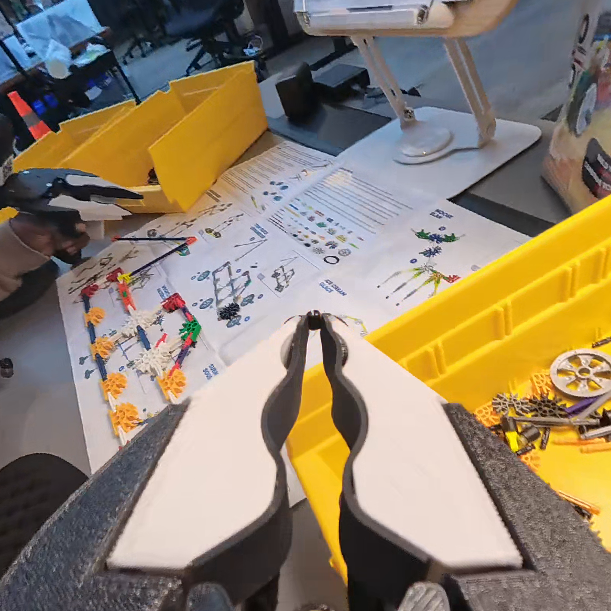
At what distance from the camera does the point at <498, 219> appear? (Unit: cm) Estimated at 41.4 centimetres.
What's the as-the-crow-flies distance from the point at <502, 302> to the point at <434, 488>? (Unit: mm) Straight line: 191 millimetres.
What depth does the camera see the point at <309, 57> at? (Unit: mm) It's about 3929 millimetres away.
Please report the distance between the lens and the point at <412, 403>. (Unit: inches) The camera is 3.6 inches from the point at <412, 403>.
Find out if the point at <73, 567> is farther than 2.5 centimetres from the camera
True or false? True.
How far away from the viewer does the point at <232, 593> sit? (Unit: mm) I'd estimate 65 millimetres.
